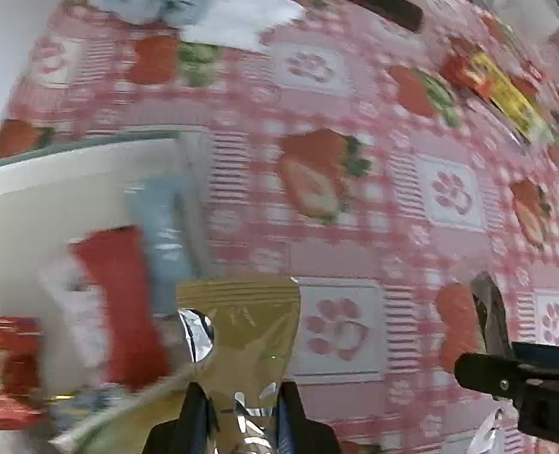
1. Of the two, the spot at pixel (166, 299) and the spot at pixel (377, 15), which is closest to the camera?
The spot at pixel (166, 299).
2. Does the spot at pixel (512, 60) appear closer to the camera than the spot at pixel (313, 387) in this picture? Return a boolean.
False
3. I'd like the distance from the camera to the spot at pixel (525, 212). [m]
0.333 m.
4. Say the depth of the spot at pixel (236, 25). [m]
0.311 m.
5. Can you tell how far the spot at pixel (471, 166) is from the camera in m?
0.332 m.
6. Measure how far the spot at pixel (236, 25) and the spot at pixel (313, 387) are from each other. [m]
0.315 m.
